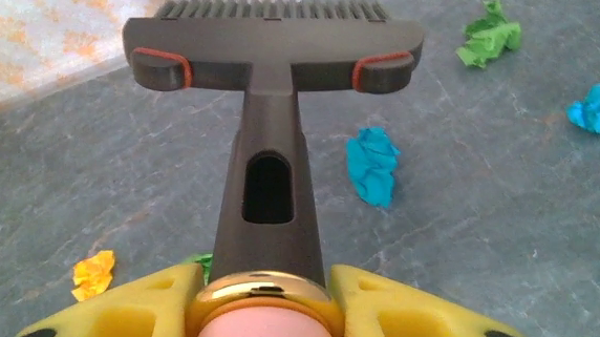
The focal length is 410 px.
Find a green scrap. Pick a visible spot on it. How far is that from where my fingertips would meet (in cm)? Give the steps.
Where the fingertips would meet: at (270, 285), depth ≈ 9.3 cm
Green scrap: at (488, 38), depth ≈ 36.3 cm
Forward = object depth − fingertip depth = 36.3 − 9.3 = 27.0 cm
Right of the fingertips ≈ 19.6 cm
Down from the fingertips ≈ -11.8 cm
Distance = √(forward² + right² + down²) = √(27.0² + 19.6² + (-11.8)²) = 35.4 cm
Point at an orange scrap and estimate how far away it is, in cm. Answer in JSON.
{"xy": [93, 273], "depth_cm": 38.8}
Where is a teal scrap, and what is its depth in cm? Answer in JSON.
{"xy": [372, 164], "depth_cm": 33.6}
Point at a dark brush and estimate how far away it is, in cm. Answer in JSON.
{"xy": [273, 50], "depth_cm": 17.8}
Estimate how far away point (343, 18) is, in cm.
21.2
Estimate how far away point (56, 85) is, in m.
0.637
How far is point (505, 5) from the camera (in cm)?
40.6
